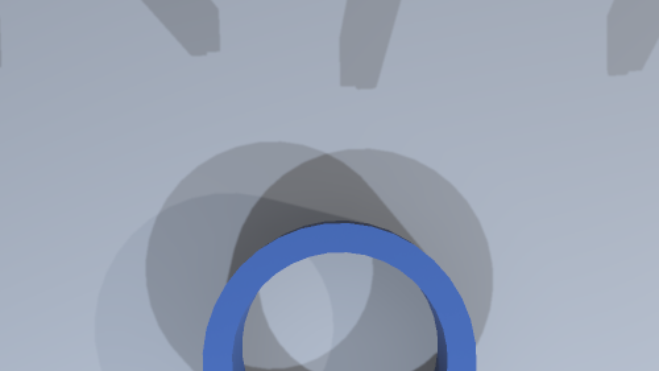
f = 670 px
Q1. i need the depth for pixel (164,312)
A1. Its depth is about 26.1 cm.

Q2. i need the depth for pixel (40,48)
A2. Its depth is about 26.2 cm.

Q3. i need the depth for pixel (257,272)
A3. Its depth is about 23.6 cm.

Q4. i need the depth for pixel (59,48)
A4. Its depth is about 26.2 cm.

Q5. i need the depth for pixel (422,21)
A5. Its depth is about 26.0 cm.

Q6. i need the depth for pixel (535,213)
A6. Its depth is about 25.9 cm.

